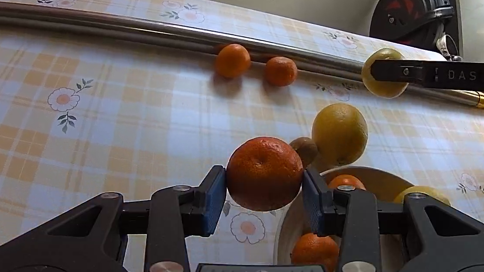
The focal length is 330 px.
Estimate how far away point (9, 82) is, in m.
0.245
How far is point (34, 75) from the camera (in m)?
0.263
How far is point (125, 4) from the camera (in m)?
0.411
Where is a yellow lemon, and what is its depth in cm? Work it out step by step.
Location: (339, 129)
Endpoints: (327, 106), (354, 161)
Size in the image = sqrt((354 - 327)^2 + (161 - 106)^2) = 61 px
Physical size ≈ 5.7 cm
Depth = focal length * physical size / size in the image = 330 * 5.7 / 61 = 30.8 cm
